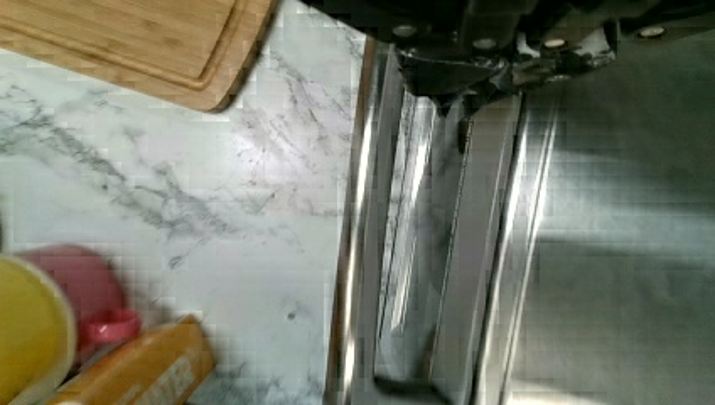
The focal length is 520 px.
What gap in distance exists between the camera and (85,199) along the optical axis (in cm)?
43.0

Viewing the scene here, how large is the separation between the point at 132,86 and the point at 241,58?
3.45 inches

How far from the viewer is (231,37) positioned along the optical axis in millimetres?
396

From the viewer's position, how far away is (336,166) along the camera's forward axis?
0.421m

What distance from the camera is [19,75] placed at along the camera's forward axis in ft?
1.379

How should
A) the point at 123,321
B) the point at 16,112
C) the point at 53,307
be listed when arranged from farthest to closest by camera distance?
the point at 16,112, the point at 123,321, the point at 53,307

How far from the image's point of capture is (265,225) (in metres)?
0.428

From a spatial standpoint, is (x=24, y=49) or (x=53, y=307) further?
(x=24, y=49)

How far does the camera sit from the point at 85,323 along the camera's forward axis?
37.2cm

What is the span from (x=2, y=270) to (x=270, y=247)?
0.597ft

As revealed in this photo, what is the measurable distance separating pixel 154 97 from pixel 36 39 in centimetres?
9.5

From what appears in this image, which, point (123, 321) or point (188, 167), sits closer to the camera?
point (123, 321)

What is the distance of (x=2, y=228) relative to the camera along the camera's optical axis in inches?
17.10

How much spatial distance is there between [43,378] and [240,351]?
0.148 meters

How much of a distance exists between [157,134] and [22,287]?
5.87 inches

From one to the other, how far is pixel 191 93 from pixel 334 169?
124 mm

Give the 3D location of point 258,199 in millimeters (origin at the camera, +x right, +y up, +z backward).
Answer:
(-87, -2, -426)

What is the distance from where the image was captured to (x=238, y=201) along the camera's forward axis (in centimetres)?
42.6

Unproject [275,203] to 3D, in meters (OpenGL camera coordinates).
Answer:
(-0.073, -0.005, -0.426)

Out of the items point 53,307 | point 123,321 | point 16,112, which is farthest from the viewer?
point 16,112

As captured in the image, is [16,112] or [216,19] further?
[16,112]

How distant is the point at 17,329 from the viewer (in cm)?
31.7

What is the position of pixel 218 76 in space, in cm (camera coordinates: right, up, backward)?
(-11.2, 9.2, -39.7)
